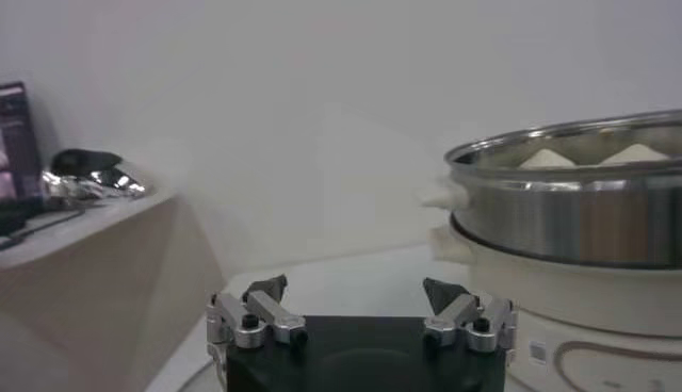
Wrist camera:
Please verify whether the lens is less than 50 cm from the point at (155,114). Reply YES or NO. NO.
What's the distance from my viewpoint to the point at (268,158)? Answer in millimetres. ~703 mm.
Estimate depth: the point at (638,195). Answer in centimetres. ~22.7 cm.
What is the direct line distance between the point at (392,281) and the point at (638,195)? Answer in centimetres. ~41.0 cm.
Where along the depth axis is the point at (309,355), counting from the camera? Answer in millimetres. ~141 mm.
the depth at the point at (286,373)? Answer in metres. ~0.128 m.
